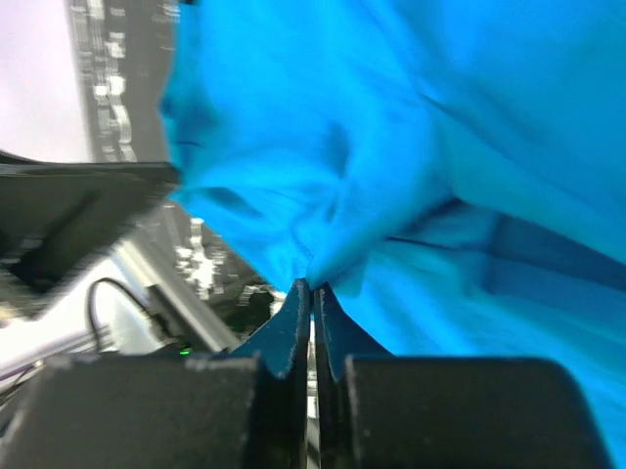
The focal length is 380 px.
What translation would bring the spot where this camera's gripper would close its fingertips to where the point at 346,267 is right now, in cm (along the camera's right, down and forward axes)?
(1.3, -0.8, 0.2)

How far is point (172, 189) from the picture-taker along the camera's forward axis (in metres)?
0.187

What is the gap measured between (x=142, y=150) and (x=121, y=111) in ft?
0.153

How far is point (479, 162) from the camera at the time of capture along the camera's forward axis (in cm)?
12.0

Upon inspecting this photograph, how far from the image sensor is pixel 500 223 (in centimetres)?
12.7

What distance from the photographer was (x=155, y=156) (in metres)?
0.326

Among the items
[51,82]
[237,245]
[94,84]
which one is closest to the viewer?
[237,245]

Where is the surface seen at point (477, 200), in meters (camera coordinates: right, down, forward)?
(0.052, -0.012, 0.124)

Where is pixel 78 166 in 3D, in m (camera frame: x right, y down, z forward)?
(-0.108, -0.033, 0.172)

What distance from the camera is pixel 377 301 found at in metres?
0.171

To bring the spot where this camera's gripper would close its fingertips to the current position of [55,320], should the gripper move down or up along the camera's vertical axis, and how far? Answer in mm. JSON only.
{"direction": "down", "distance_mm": 108}

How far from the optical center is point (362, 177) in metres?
0.144

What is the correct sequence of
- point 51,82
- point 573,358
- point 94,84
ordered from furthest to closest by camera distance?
point 51,82
point 94,84
point 573,358

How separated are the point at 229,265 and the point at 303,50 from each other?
0.169 meters

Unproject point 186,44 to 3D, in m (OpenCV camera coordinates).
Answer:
(-0.080, -0.120, 0.233)

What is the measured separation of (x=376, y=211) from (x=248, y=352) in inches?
3.13

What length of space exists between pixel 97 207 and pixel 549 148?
0.181 meters

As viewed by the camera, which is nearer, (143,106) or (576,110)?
(576,110)

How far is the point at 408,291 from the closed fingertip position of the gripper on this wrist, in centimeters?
4.0

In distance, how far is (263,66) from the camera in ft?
0.621

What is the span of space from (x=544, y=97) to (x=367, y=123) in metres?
0.059

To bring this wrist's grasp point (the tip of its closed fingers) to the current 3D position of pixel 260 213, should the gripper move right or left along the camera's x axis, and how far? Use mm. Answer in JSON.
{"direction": "left", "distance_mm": 30}

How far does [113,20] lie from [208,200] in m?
0.190

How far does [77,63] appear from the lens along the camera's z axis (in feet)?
1.308

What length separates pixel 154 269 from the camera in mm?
407

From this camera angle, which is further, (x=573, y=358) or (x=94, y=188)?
(x=94, y=188)

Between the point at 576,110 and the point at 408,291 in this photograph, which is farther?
the point at 408,291
